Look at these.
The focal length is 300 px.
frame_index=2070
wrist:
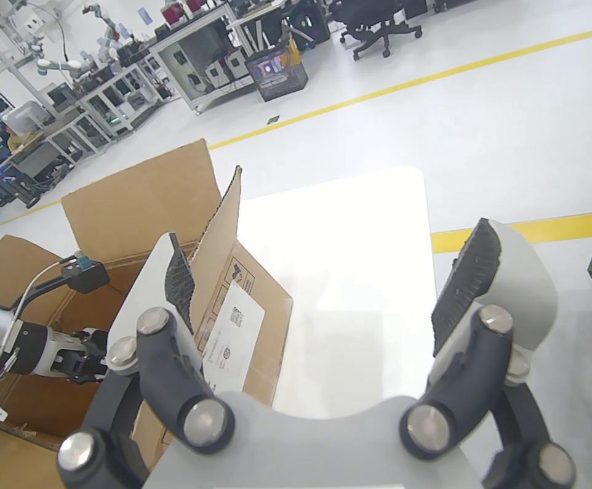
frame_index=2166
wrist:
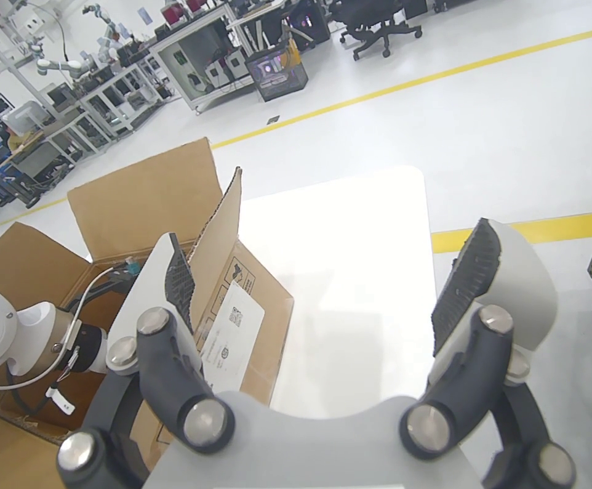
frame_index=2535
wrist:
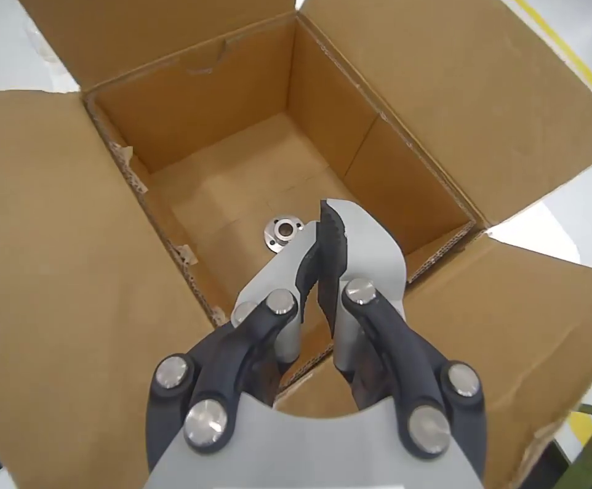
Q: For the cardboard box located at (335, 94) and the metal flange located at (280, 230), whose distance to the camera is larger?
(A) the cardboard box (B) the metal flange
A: B
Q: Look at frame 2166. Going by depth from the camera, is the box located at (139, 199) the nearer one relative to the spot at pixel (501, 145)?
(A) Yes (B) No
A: A
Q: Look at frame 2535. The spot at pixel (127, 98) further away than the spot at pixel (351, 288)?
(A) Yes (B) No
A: A
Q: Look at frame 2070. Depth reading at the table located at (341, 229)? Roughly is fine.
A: 0.5 m
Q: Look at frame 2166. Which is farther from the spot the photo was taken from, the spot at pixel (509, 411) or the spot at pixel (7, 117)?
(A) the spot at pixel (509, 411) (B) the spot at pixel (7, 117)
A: B
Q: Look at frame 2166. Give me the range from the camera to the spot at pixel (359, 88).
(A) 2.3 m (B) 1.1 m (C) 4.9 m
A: A
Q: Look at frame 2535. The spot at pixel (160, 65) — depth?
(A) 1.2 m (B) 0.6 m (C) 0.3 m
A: C
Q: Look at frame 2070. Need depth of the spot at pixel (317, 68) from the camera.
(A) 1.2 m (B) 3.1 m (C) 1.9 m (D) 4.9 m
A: B
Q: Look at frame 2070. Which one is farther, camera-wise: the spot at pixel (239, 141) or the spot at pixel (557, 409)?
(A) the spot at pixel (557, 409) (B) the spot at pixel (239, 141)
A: B
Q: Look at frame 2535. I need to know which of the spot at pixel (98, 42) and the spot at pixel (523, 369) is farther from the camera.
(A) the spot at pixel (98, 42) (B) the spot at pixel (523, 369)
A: A
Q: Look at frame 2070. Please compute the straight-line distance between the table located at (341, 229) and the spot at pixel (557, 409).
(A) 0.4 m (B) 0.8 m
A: B
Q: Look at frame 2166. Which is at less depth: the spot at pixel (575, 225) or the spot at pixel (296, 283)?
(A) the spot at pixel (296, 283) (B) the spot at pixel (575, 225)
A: A
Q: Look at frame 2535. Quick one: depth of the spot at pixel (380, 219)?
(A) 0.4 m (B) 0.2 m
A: A
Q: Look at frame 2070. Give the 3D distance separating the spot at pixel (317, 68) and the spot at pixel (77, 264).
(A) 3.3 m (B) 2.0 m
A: A
